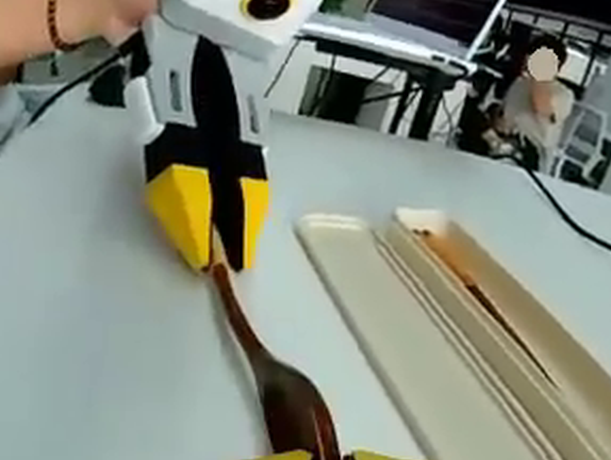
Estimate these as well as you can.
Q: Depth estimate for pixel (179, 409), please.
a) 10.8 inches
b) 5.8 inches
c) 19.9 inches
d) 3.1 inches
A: b)
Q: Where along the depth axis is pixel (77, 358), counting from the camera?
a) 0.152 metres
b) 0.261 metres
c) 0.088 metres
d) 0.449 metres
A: a)
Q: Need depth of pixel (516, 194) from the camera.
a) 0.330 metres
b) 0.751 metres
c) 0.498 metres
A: c)
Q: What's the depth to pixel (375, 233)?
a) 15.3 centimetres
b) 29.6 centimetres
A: b)
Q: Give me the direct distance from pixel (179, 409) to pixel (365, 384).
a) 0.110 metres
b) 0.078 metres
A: b)
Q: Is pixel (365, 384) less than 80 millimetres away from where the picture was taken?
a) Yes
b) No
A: b)
